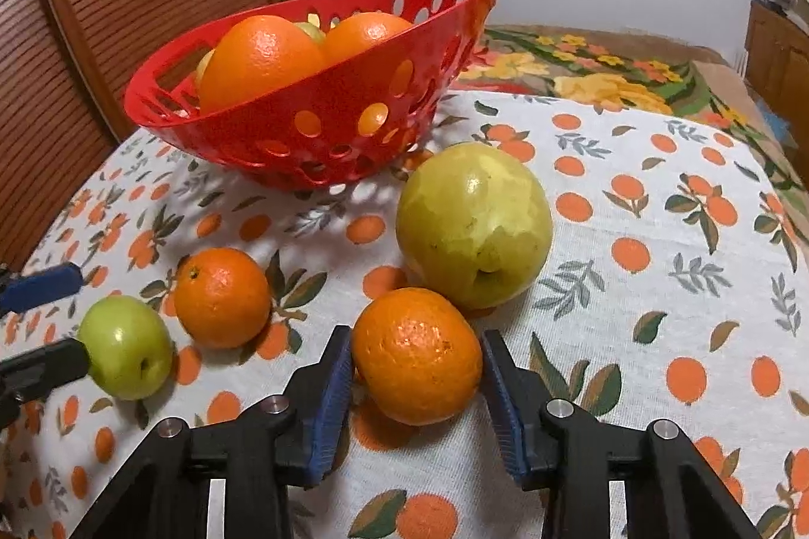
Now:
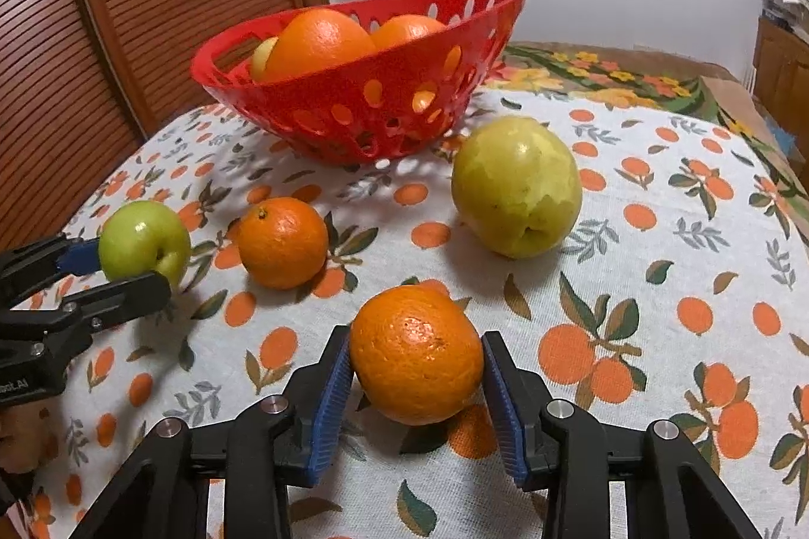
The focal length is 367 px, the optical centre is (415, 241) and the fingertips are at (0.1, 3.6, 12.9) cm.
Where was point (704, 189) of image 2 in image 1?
[704, 214]
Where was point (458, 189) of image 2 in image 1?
[400, 227]
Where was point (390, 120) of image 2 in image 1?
[336, 146]
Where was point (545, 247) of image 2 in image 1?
[507, 295]
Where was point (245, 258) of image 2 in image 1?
[182, 321]
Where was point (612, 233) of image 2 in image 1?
[597, 278]
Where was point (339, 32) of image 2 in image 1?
[277, 44]
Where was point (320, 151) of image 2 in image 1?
[266, 179]
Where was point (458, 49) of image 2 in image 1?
[409, 62]
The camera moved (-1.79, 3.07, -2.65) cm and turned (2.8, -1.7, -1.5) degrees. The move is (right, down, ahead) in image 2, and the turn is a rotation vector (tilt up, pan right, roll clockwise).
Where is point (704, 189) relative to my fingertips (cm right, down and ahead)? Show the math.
In image 1: (704, 214)
Lens distortion: too large to triangulate
Estimated depth ≈ 18.5 cm
Right of the camera ≈ 19.0 cm
Down from the camera ≈ -3.4 cm
From the fingertips = (right, down, depth) − fingertips = (19.0, -3.4, 18.5) − (0.1, 3.6, 12.9) = (18.9, -7.0, 5.6) cm
Between the fingers? no
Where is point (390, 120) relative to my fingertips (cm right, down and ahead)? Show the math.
In image 1: (336, 146)
Lens distortion: small
With the camera's turn undone = (336, 146) rotated by (-2.8, 1.7, 1.5) degrees = (350, 164)
Disparity in y = 164 − 120 = 44 px
Pixels from centre = 164 − 241 = -77 px
Depth = (focal length × move down − pixels from centre × move ahead) ÷ disparity = (367 × 3.07 − (-77) × (-2.65)) ÷ 44 = (1126.69 − 204.05) ÷ 44 = 922.64 ÷ 44 = 21.0 cm
Right of the camera ≈ -1.5 cm
Down from the camera ≈ -7.2 cm
From the fingertips = (right, down, depth) − fingertips = (-1.5, -7.2, 21.0) − (0.1, 3.6, 12.9) = (-1.6, -10.8, 8.1) cm
Between the fingers? no
